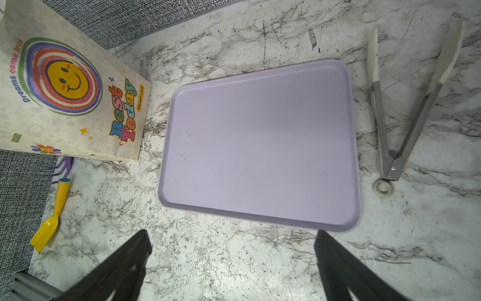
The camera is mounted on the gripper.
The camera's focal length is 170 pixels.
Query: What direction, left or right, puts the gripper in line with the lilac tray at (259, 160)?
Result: Right.
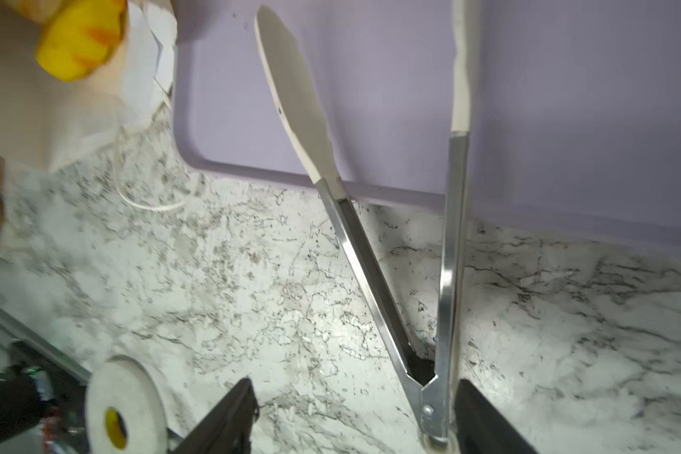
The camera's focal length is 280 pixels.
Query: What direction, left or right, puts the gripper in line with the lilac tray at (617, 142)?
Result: Right.
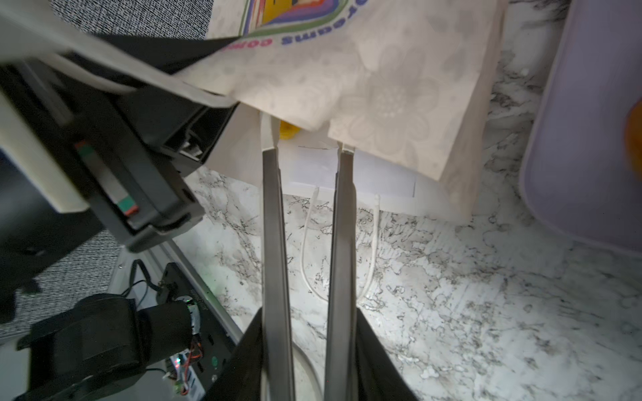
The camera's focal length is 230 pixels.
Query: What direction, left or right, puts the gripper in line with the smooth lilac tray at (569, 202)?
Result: Right.
